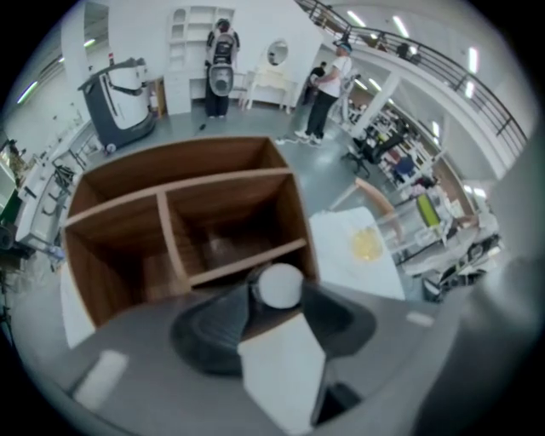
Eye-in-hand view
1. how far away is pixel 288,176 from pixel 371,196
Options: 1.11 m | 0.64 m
0.64 m
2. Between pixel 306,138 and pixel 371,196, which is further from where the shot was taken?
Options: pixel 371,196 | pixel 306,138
pixel 306,138
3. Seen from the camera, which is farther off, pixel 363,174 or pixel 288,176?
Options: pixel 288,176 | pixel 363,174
pixel 363,174
